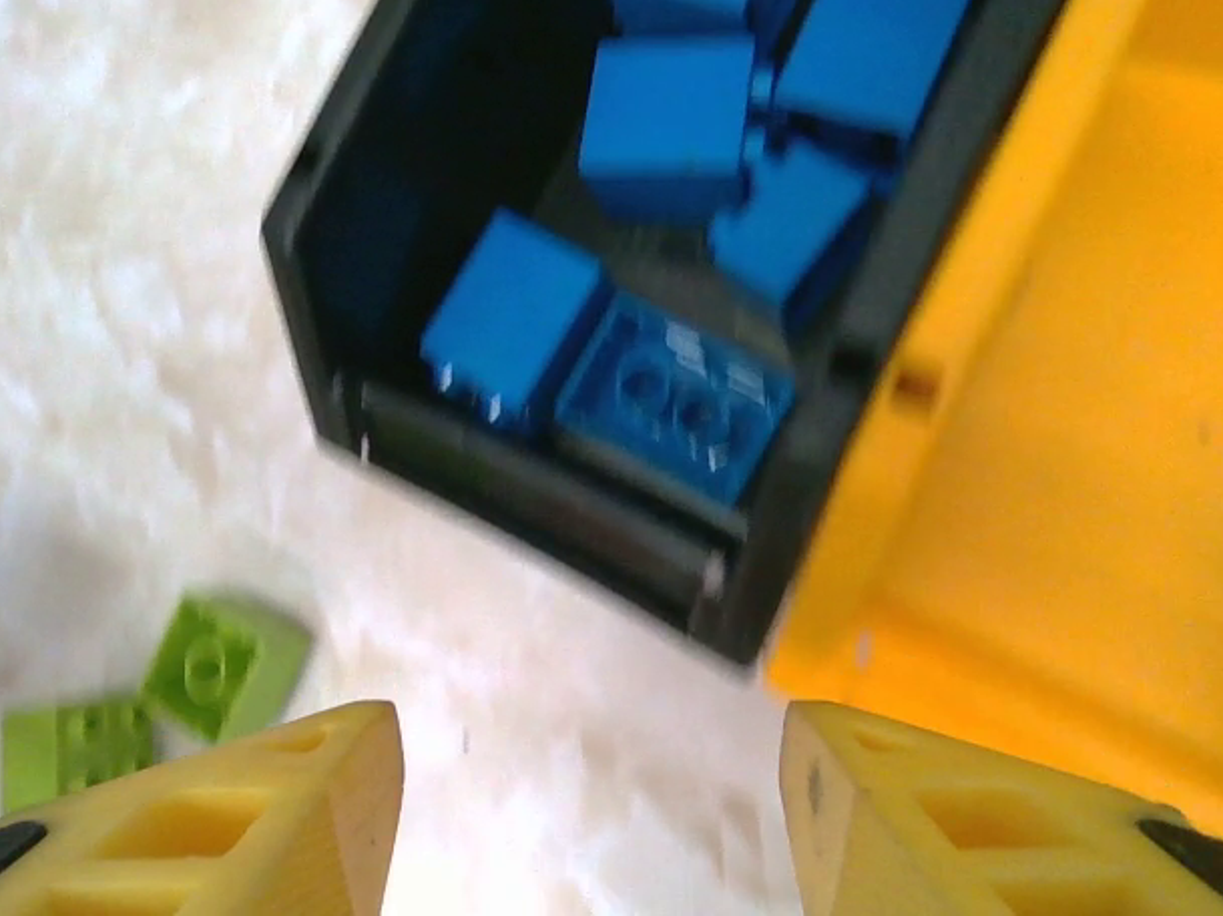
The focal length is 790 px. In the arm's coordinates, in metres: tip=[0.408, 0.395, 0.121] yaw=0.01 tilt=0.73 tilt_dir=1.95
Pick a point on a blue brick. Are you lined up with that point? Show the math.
Blue brick: at (659, 392)
Spot straight below the gripper: (724, 677)
Error right in the image ≈ -0.007 m
Error up in the image ≈ 0.065 m
Image right, in the arm's axes = (cos(yaw), sin(yaw)) = (cos(0.01), sin(0.01)) = (1.000, 0.010)
Image up, in the arm's axes = (-sin(yaw), cos(yaw)) = (-0.010, 1.000)
Move = error right · image right + error up · image up = -0.007 · (1.000, 0.010) + 0.065 · (-0.010, 1.000) = (-0.008, 0.065) m
New position = tip + move = (0.408, 0.395) + (-0.008, 0.065) = (0.400, 0.460) m
Distance to move = √((-0.008)² + 0.065²) = 0.065 m
Lined up (within 0.02 m)? 0.065 ≥ 0.02, so no
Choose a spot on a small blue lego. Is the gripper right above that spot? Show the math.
Small blue lego: at (659, 157)
Spot straight below the gripper: (724, 677)
Error right in the image ≈ -0.003 m
Error up in the image ≈ 0.118 m
Image right, in the arm's axes = (cos(yaw), sin(yaw)) = (cos(0.01), sin(0.01)) = (1.000, 0.010)
Image up, in the arm's axes = (-sin(yaw), cos(yaw)) = (-0.010, 1.000)
Move = error right · image right + error up · image up = -0.003 · (1.000, 0.010) + 0.118 · (-0.010, 1.000) = (-0.004, 0.118) m
New position = tip + move = (0.408, 0.395) + (-0.004, 0.118) = (0.404, 0.513) m
Distance to move = √((-0.004)² + 0.118²) = 0.118 m
Lined up (within 0.02 m)? 0.118 ≥ 0.02, so no
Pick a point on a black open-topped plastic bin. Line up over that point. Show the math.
Black open-topped plastic bin: at (450, 117)
Spot straight below the gripper: (724, 677)
Error right in the image ≈ -0.048 m
Error up in the image ≈ 0.126 m
Image right, in the arm's axes = (cos(yaw), sin(yaw)) = (cos(0.01), sin(0.01)) = (1.000, 0.010)
Image up, in the arm's axes = (-sin(yaw), cos(yaw)) = (-0.010, 1.000)
Move = error right · image right + error up · image up = -0.048 · (1.000, 0.010) + 0.126 · (-0.010, 1.000) = (-0.049, 0.126) m
New position = tip + move = (0.408, 0.395) + (-0.049, 0.126) = (0.359, 0.521) m
Distance to move = √((-0.049)² + 0.126²) = 0.135 m
Lined up already (within 0.02 m)? 0.135 ≥ 0.02, so no
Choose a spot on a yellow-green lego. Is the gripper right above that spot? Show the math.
Yellow-green lego: at (231, 655)
Spot straight below the gripper: (724, 677)
Error right in the image ≈ -0.129 m
Error up in the image ≈ 0.005 m
Image right, in the arm's axes = (cos(yaw), sin(yaw)) = (cos(0.01), sin(0.01)) = (1.000, 0.010)
Image up, in the arm's axes = (-sin(yaw), cos(yaw)) = (-0.010, 1.000)
Move = error right · image right + error up · image up = -0.129 · (1.000, 0.010) + 0.005 · (-0.010, 1.000) = (-0.129, 0.004) m
New position = tip + move = (0.408, 0.395) + (-0.129, 0.004) = (0.279, 0.399) m
Distance to move = √((-0.129)² + 0.004²) = 0.129 m
Lined up (within 0.02 m)? 0.129 ≥ 0.02, so no
